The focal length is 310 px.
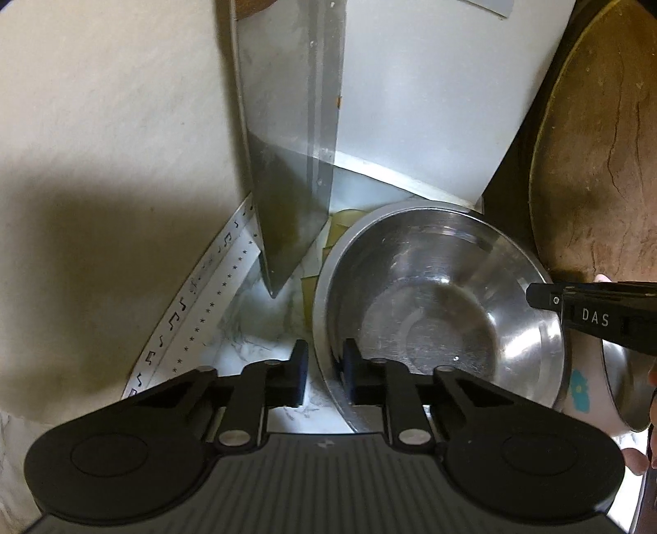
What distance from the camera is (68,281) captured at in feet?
0.232

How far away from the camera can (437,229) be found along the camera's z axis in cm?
21.5

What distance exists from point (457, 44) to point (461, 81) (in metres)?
0.025

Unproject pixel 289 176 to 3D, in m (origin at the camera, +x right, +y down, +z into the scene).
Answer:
(-0.020, -0.054, 0.164)

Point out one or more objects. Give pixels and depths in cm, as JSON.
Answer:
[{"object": "large steel bowl", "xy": [443, 312], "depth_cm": 22.4}, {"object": "white box", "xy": [419, 90], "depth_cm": 16.6}, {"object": "cleaver", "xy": [287, 164], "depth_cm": 15.7}, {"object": "patterned strip", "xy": [197, 304], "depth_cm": 15.6}]

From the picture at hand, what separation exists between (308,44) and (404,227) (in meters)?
0.135

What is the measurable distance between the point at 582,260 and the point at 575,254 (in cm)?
1.2

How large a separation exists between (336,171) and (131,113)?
181 millimetres

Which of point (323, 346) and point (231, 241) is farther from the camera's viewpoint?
point (231, 241)

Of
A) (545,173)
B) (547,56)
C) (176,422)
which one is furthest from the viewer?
(545,173)

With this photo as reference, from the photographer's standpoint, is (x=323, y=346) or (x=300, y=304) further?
(x=300, y=304)

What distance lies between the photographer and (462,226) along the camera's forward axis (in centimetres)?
21.6

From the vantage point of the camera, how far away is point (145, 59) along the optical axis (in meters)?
0.063

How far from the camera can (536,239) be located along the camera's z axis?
215 mm

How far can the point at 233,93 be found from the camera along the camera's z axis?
0.115m

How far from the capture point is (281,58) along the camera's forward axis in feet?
0.339

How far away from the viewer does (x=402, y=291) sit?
22.2 cm

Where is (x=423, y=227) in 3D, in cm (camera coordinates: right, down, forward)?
(7.0, -3.3, 21.3)
